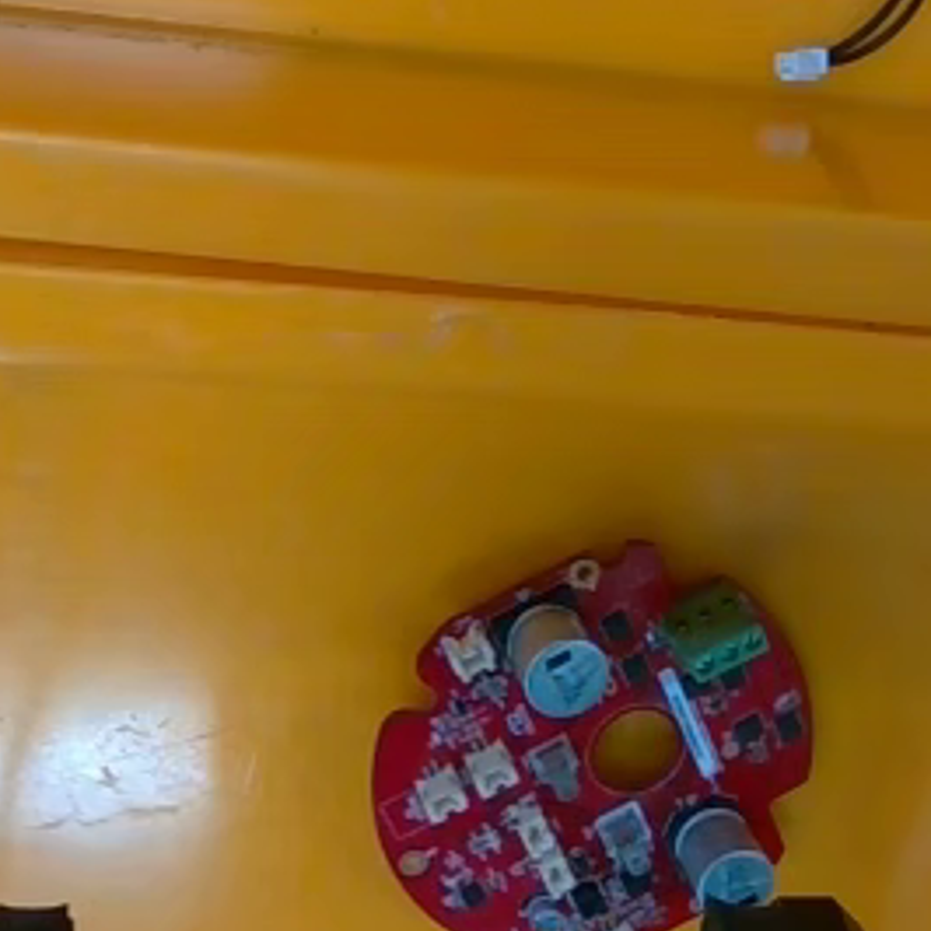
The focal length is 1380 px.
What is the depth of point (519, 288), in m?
0.18
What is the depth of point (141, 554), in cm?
26.6
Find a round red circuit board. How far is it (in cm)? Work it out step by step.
Location: (544, 757)
Opposite edges: (411, 891), (769, 621)
Size in pixels = √((769 - 411)² + (891 - 621)²) = 448 px
Real size ≈ 9.0 cm
Depth = focal length · real size / size in pixels = 1380 · 9.0 / 448 = 27.7 cm
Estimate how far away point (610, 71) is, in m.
0.24
